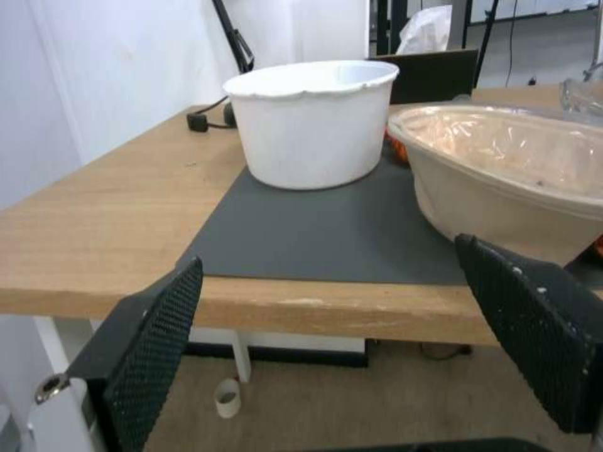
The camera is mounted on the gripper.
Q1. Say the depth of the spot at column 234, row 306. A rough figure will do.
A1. It's 23 cm away.

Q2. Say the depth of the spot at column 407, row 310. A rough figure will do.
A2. It's 20 cm away.

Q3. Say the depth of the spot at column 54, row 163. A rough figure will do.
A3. It's 87 cm away.

